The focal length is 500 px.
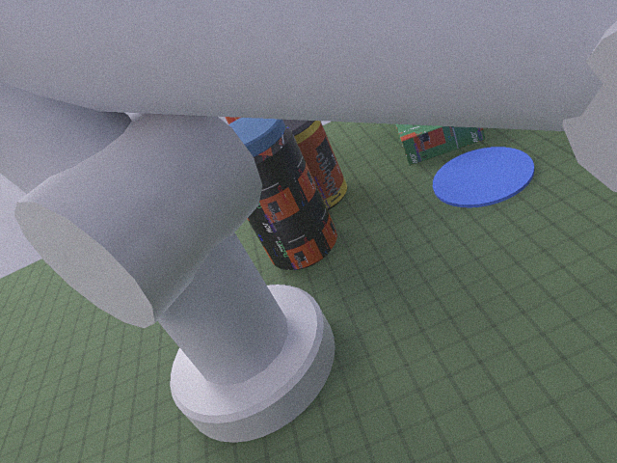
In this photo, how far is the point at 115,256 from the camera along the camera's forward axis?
10.50 inches

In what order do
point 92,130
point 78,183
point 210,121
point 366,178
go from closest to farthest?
point 78,183 < point 92,130 < point 210,121 < point 366,178

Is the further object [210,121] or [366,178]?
[366,178]

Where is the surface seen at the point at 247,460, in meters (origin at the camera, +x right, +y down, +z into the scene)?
(-0.046, 0.171, 0.370)

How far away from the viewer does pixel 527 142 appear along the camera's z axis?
545 mm

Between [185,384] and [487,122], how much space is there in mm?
303

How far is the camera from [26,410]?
1.700 ft

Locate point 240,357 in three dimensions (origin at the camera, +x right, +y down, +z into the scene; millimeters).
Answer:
(-51, 94, 371)

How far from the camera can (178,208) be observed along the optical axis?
0.971 feet

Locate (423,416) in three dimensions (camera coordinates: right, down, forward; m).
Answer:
(0.080, 0.128, 0.344)

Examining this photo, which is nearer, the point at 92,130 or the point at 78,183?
the point at 78,183

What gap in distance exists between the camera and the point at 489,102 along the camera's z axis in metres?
0.251

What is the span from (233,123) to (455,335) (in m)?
0.284

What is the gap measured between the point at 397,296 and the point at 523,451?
6.58 inches

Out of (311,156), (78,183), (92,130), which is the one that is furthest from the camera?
(311,156)

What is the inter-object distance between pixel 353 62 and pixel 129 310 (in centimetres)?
20.3

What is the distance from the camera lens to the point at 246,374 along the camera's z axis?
38.1 centimetres

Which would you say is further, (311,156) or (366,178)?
(366,178)

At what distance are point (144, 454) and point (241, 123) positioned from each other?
306 mm

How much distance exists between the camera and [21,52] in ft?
0.918

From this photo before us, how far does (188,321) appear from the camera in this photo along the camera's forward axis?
0.345m

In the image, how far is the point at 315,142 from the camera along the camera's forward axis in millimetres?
547

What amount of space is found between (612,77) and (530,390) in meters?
0.202
